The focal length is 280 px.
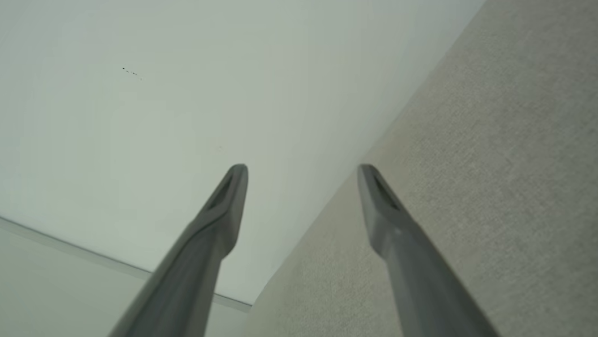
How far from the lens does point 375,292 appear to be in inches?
10.99

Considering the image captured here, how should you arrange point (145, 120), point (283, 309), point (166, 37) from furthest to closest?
point (145, 120), point (166, 37), point (283, 309)

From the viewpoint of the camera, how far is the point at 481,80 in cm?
26.5

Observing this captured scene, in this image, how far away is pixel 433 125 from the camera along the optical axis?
31.0 cm

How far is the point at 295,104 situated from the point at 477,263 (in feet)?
1.651

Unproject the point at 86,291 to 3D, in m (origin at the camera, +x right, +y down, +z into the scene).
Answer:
(-0.734, 0.426, 0.938)

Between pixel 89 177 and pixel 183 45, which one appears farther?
pixel 89 177

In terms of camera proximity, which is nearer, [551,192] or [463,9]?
[551,192]

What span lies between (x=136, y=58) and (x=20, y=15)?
276 millimetres

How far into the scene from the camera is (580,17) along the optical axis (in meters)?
0.192

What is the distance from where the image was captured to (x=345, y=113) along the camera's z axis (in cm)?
62.9

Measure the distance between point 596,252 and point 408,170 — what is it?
0.614ft

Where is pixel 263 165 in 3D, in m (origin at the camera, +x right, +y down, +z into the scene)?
(-0.095, -0.008, 0.733)

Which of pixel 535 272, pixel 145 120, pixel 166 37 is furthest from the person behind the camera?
pixel 145 120

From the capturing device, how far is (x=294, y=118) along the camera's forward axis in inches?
25.49

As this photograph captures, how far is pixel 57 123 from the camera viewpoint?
71.6 cm

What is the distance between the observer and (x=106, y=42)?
58.6 centimetres

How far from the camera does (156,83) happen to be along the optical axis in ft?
2.067

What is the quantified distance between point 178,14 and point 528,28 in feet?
1.903

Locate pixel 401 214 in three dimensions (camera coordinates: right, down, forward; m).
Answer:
(0.030, 0.013, 0.081)

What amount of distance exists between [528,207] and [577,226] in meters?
0.030

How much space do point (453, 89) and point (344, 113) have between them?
33.4 centimetres

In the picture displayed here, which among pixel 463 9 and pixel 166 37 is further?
pixel 166 37
